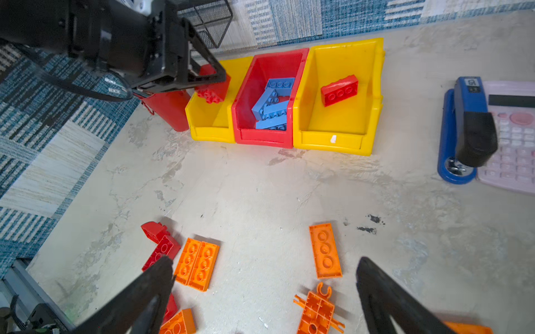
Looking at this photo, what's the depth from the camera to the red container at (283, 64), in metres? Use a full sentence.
From the lens, the red container at (283, 64) is about 0.394 metres away.
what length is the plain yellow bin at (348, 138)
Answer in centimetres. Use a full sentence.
The actual length of the plain yellow bin at (348, 138) is close to 18.1 centimetres.
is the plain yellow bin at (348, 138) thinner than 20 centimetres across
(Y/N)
Y
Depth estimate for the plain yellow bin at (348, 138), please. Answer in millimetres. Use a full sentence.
The plain yellow bin at (348, 138) has a depth from the camera of 285 millimetres.
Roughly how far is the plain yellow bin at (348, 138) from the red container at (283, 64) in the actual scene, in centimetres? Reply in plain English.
Straight-line distance, the plain yellow bin at (348, 138) to the red container at (283, 64): 21.2 centimetres.
